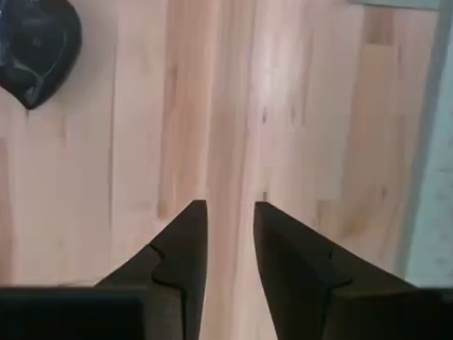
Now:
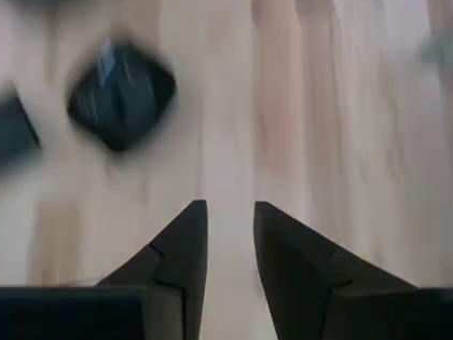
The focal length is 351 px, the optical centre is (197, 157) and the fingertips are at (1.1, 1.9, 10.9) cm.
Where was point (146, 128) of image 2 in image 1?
[60, 76]
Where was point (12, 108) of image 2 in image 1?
out of view
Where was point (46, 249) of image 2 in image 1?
out of view
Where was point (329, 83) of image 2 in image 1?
[247, 26]
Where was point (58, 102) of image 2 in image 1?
out of view
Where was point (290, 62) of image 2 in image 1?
out of view
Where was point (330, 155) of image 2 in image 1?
[237, 105]
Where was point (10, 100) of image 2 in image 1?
out of view
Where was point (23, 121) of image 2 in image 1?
out of view
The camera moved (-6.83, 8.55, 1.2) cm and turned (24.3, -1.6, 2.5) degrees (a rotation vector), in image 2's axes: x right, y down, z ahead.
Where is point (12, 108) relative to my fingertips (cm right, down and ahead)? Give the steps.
In image 1: out of view, so can't triangulate
Depth by eye ≈ 29.2 cm
Right of the camera = (x - centre x) * depth / focal length = (12 - 197) * 29.2 / 351 = -15.4 cm
Down from the camera = (y - centre y) * depth / focal length = (108 - 157) * 29.2 / 351 = -4.1 cm
Offset = (right, down, depth) - fingertips = (-15.4, -4.1, 29.2) - (1.1, 1.9, 10.9) = (-16.5, -6.0, 18.3) cm
Between the fingers? no
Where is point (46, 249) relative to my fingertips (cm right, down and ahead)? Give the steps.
In image 1: out of view, so can't triangulate
Depth by eye ≈ 27.4 cm
Right of the camera = (x - centre x) * depth / focal length = (46 - 197) * 27.4 / 351 = -11.8 cm
Down from the camera = (y - centre y) * depth / focal length = (249 - 157) * 27.4 / 351 = 7.2 cm
Offset = (right, down, depth) - fingertips = (-11.8, 7.2, 27.4) - (1.1, 1.9, 10.9) = (-12.9, 5.3, 16.5) cm
Between the fingers? no
